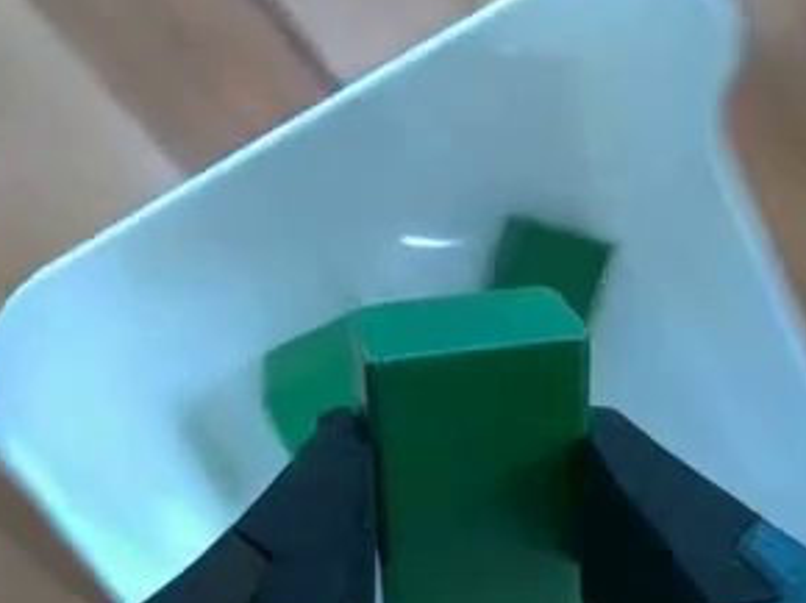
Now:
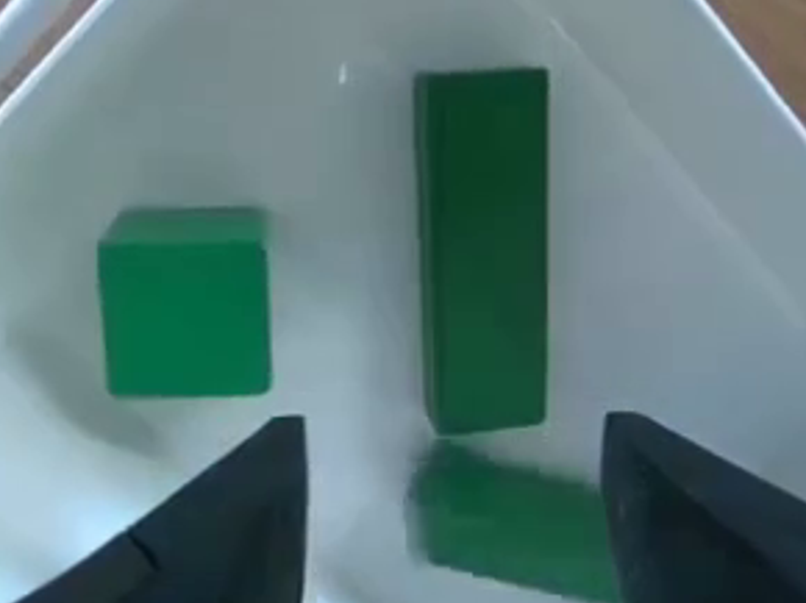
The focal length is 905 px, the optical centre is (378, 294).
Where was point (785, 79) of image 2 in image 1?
[795, 291]
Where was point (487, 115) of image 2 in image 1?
[556, 266]
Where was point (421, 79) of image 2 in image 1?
[511, 219]
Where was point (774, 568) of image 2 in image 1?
on the gripper
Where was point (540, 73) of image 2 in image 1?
[605, 247]
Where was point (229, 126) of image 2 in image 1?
[352, 214]
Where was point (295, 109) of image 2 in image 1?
[408, 215]
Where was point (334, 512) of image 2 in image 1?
hidden
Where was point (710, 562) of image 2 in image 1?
on the gripper
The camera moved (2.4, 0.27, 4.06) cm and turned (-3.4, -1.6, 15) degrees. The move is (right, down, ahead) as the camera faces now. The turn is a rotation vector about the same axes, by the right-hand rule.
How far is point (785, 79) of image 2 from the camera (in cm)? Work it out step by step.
Match in image 1: (795, 291)
Lens distortion: small
Without the rotation = (795, 291) rotated by (3.4, 1.6, -15) degrees = (806, 124)
Shift in y = 124 - 79 = 45 px
Pixels from centre = 124 - 294 = -170 px
Depth = (focal length * move down - pixels from centre * move ahead) / shift = (905 * 0.27 - (-170) * 4.06) / 45 = (244.35 - (-690.2)) / 45 = 934.55 / 45 = 20.8 cm
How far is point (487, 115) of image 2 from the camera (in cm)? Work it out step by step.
Match in image 1: (556, 266)
Lens distortion: small
Without the rotation = (556, 266) rotated by (3.4, 1.6, -15) degrees = (563, 163)
Shift in x = 563 - 487 = 76 px
Pixels from centre = 563 - 378 = 185 px
Depth = (focal length * move right - pixels from centre * move ahead) / shift = (905 * 2.4 - 185 * 4.06) / 76 = (2172 - 751.1) / 76 = 1420.9 / 76 = 18.7 cm
